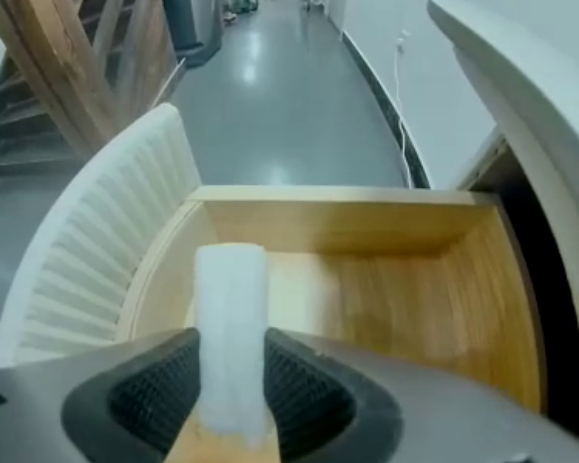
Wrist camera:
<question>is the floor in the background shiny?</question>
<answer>yes, the floor is shiny and reflects the light.</answer>
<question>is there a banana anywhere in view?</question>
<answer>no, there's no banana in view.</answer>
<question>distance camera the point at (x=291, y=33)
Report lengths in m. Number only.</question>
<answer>1.879</answer>
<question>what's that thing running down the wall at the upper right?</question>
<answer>it's a thin white cable hanging down the wall.</answer>
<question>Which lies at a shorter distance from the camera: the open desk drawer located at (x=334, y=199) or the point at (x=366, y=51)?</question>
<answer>open desk drawer located at (x=334, y=199)</answer>
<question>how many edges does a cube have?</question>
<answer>a cube has 12 edges.</answer>
